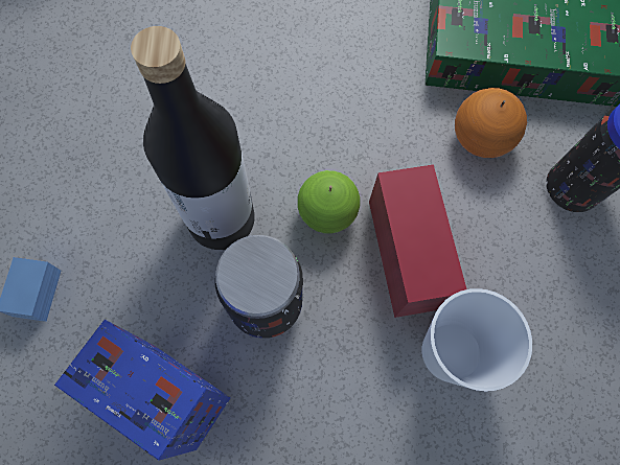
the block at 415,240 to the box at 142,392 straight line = 28.2cm
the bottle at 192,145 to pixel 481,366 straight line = 36.1cm
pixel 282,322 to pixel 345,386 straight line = 10.7cm
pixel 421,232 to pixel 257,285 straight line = 17.2cm
